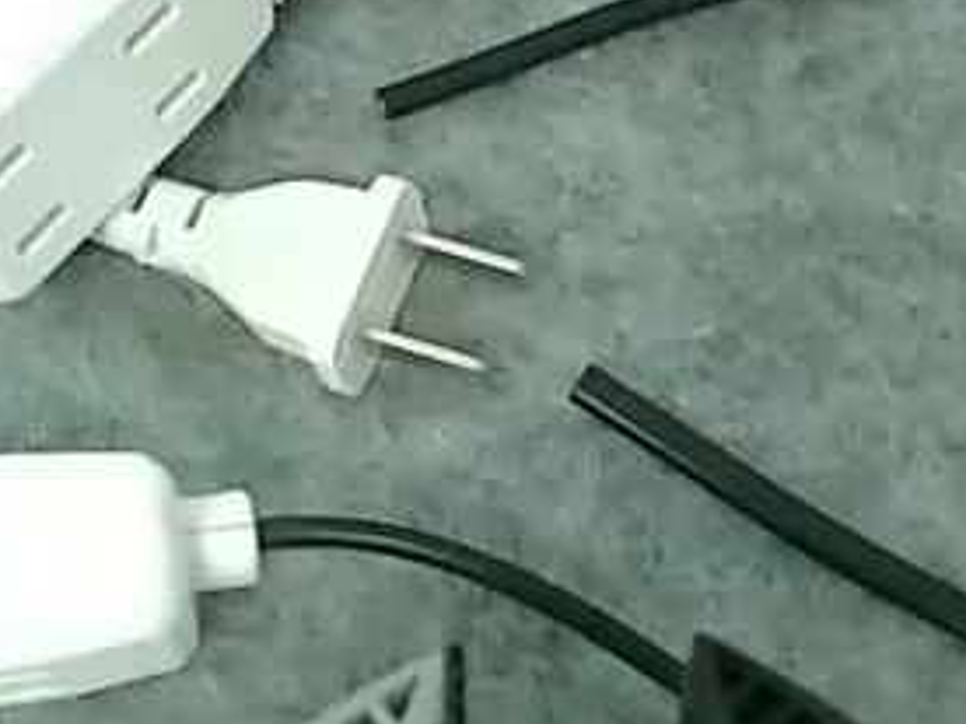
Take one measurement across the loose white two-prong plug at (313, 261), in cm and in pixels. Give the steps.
Real size ≈ 2.1 cm
Opposite edges: (264, 339), (362, 186)
Apparent size = √((362 − 264)² + (339 − 186)²) = 182 px
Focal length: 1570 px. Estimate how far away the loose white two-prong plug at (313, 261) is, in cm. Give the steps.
Depth = focal length × real size / apparent size = 1570 × 2.1 / 182 = 18.1 cm
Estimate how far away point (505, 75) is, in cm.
20.5
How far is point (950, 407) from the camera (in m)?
0.20
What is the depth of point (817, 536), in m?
0.19
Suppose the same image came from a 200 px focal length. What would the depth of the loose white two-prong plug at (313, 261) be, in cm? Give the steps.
Depth = focal length × real size / apparent size = 200 × 2.1 / 182 = 2.3 cm
